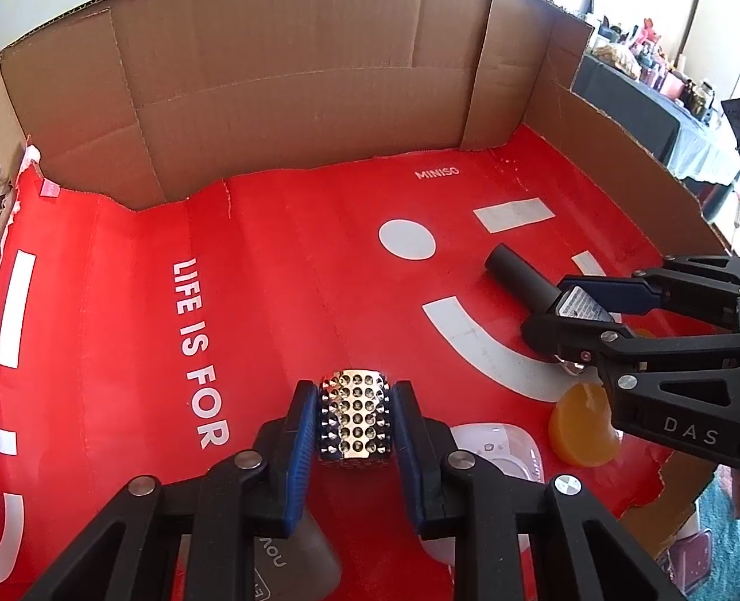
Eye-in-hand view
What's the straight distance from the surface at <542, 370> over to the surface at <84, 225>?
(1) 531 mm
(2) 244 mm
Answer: 2
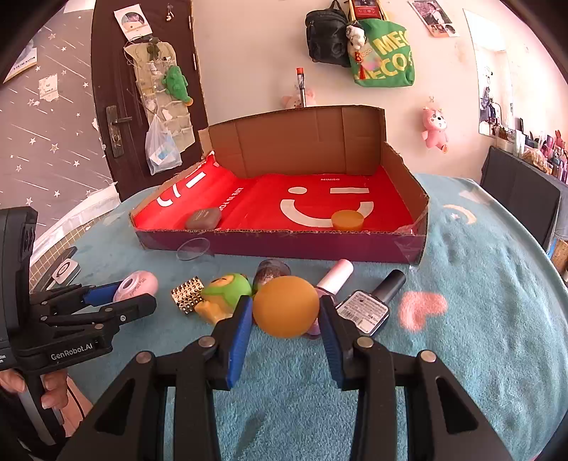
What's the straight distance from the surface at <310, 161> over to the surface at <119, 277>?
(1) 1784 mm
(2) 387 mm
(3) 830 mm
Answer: 2
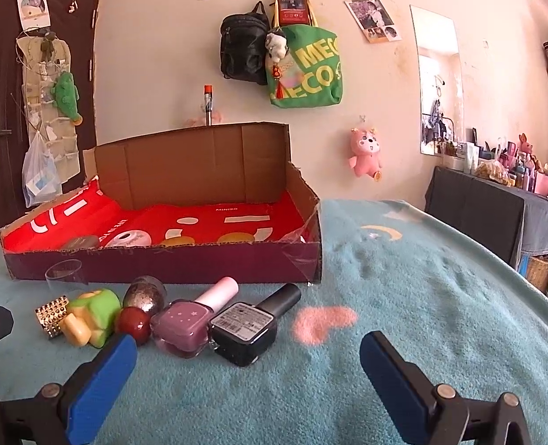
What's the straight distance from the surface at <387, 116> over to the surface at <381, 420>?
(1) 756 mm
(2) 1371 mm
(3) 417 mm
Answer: 2
